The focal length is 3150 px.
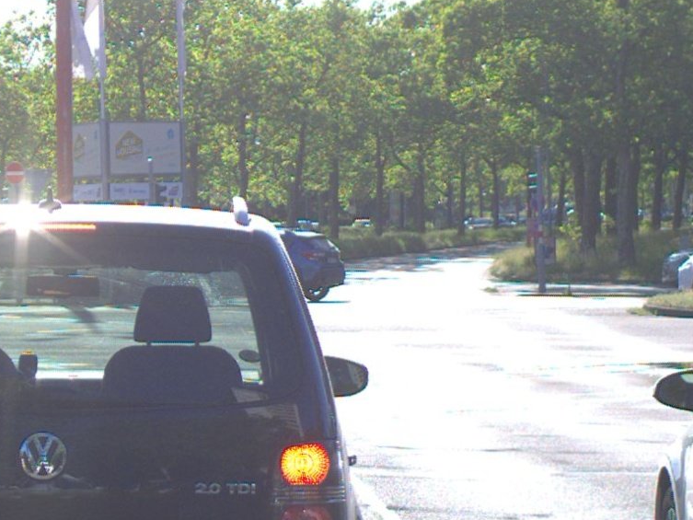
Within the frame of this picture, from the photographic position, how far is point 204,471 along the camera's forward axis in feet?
26.3

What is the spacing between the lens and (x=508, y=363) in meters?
40.1

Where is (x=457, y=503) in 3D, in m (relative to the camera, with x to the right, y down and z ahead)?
(0.66, 1.43, 18.73)

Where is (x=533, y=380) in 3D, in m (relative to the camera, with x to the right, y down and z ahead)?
(2.10, 1.35, 35.70)

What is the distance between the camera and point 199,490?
26.1ft

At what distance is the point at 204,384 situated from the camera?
8022 millimetres

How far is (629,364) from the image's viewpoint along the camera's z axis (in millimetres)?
39993

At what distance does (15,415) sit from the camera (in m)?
9.75

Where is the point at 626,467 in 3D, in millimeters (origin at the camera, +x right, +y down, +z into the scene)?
(1961, 1444, 22330)

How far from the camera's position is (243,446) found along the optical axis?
313 inches

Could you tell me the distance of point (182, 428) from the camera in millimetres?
8003

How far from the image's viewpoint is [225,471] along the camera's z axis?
8.02m
